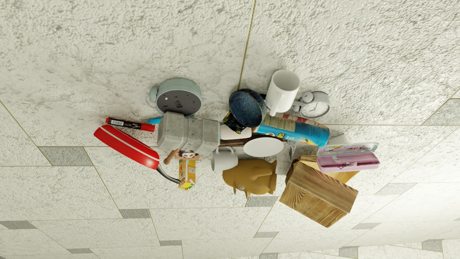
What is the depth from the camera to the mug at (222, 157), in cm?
118.9
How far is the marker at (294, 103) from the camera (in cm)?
92.6
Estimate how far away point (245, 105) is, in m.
0.89
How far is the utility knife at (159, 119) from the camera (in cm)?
100.4
